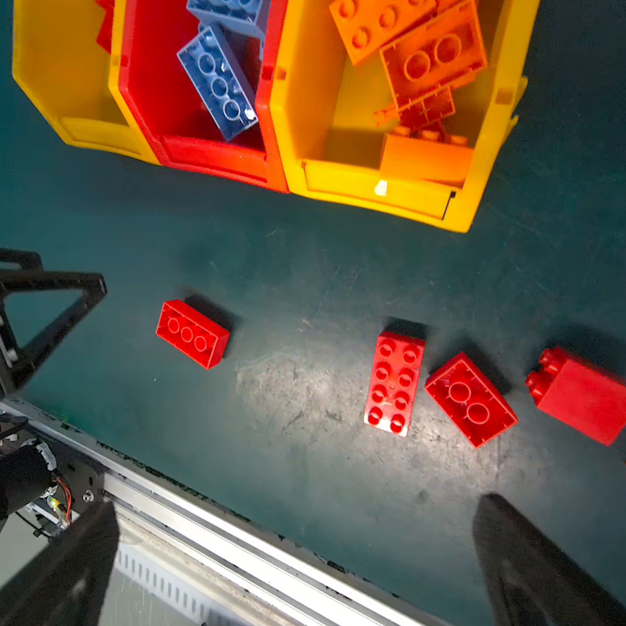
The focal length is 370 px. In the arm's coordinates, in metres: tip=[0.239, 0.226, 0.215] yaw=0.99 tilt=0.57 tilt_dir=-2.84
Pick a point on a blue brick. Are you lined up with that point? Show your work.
Blue brick: at (211, 65)
Where the gripper would land: (394, 357)
Gap right in the image ≈ -0.132 m
Gap up in the image ≈ 0.194 m
Image right, in the arm's axes = (cos(yaw), sin(yaw)) = (cos(0.99), sin(0.99)) = (0.549, 0.836)
Image up, in the arm's axes = (-sin(yaw), cos(yaw)) = (-0.836, 0.549)
Move = gap right × image right + gap up × image up = -0.132 × (0.549, 0.836) + 0.194 × (-0.836, 0.549) = (-0.235, -0.004) m
Goal = tip + move = (0.239, 0.226) + (-0.235, -0.004) = (0.004, 0.222) m
Length of the move = √((-0.235)² + (-0.004)²) = 0.235 m
Lined up (within 0.02 m)? 0.235 ≥ 0.02, so no
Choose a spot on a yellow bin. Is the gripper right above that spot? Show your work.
Yellow bin: at (330, 93)
Where the gripper would land: (394, 357)
Gap right in the image ≈ -0.047 m
Gap up in the image ≈ 0.168 m
Image right, in the arm's axes = (cos(yaw), sin(yaw)) = (cos(0.99), sin(0.99)) = (0.549, 0.836)
Image up, in the arm's axes = (-sin(yaw), cos(yaw)) = (-0.836, 0.549)
Move = gap right × image right + gap up × image up = -0.047 × (0.549, 0.836) + 0.168 × (-0.836, 0.549) = (-0.166, 0.053) m
Goal = tip + move = (0.239, 0.226) + (-0.166, 0.053) = (0.073, 0.279) m
Length of the move = √((-0.166)² + 0.053²) = 0.174 m
Lined up (within 0.02 m)? 0.174 ≥ 0.02, so no
